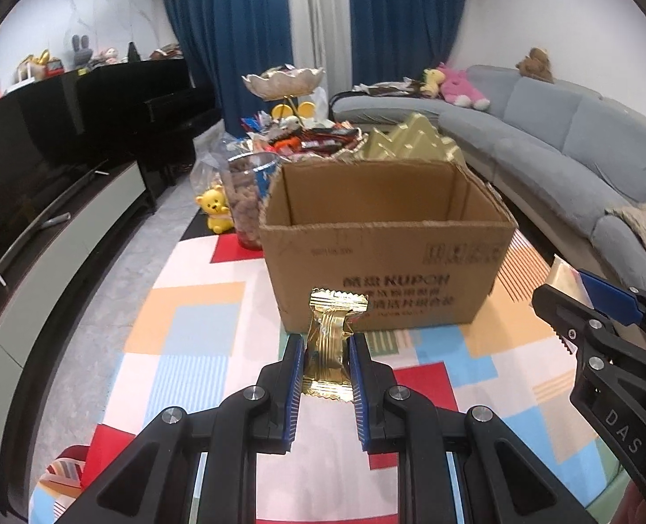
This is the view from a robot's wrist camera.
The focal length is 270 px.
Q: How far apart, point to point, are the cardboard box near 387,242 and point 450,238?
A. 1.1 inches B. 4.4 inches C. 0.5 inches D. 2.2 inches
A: D
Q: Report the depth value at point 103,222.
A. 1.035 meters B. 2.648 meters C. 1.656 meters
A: A
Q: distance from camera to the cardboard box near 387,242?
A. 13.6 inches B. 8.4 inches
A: B
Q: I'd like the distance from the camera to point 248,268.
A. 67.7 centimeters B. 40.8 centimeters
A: B
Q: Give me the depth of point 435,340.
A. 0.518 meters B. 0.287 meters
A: B
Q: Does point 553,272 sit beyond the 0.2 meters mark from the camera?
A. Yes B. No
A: B
